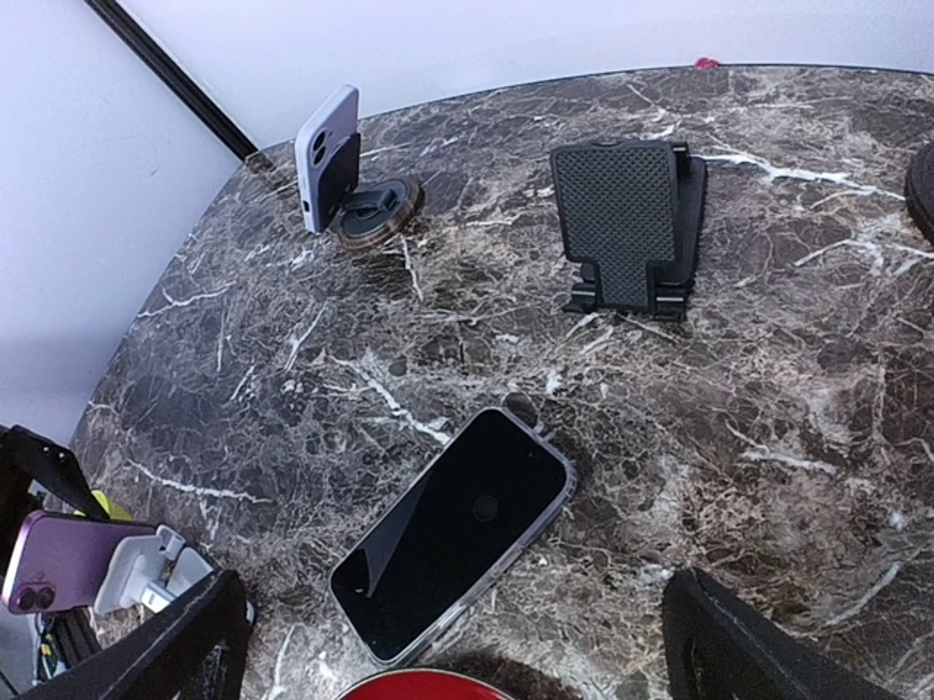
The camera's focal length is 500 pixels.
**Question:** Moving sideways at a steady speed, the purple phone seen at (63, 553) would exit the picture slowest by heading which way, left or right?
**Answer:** right

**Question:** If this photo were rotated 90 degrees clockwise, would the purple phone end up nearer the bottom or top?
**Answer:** top

